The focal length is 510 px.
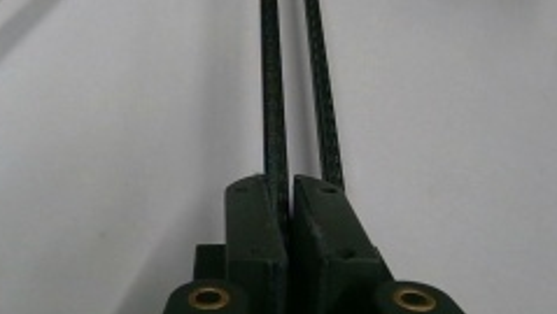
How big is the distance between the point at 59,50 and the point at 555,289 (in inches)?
6.38

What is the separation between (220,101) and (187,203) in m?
0.038

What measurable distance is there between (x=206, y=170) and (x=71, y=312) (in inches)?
2.05

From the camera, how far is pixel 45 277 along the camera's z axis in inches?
4.64

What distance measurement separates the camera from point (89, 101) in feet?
0.489

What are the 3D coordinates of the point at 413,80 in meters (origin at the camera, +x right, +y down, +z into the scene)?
(0.045, -0.026, 0.177)

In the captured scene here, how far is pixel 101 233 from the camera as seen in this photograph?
12.7cm

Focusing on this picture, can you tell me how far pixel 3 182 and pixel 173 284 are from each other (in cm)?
5.4

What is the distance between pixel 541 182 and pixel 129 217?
0.124m

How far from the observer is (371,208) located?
5.73 inches

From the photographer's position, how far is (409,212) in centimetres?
14.7

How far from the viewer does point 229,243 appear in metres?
0.079

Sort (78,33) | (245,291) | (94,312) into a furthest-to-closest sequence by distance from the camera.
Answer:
(78,33)
(94,312)
(245,291)

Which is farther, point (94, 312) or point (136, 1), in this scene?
point (136, 1)

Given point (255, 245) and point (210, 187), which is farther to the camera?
point (210, 187)

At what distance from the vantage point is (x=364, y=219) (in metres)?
0.143

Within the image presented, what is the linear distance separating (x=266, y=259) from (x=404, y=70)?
12.1 cm

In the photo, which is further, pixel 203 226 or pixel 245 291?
pixel 203 226

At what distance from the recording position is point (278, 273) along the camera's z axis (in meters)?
0.075

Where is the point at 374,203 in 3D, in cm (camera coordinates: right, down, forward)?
(2.7, 1.3, 14.7)

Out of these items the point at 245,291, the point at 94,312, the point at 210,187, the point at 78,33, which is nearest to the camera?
the point at 245,291

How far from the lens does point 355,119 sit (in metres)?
0.163

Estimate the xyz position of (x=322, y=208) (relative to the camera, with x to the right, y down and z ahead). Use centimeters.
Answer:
(0.8, 0.9, 9.0)
